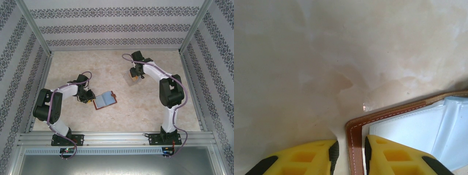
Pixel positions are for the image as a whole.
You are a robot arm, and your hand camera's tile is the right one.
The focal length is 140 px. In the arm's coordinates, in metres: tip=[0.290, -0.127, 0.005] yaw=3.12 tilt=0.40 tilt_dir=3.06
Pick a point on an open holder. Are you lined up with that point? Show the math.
Open holder: at (409, 120)
Where the gripper would land: (349, 141)
Offset right in the image ≈ 0.044 m
Offset up in the image ≈ 0.007 m
Image right, in the arm's axes = (cos(yaw), sin(yaw)) = (cos(3.12), sin(3.12)) = (-1.000, 0.022)
Image up, in the arm's axes = (-sin(yaw), cos(yaw)) = (-0.022, -1.000)
Move = offset right × image right + offset up × image up = 0.044 × (-1.000, 0.022) + 0.007 × (-0.022, -1.000) = (-0.044, -0.006) m
New position = tip + move = (0.290, -0.127) + (-0.044, -0.006) = (0.246, -0.133) m
Distance to move = √((-0.044)² + (-0.006)²) = 0.044 m
Lined up (within 0.02 m)? 0.044 ≥ 0.02, so no
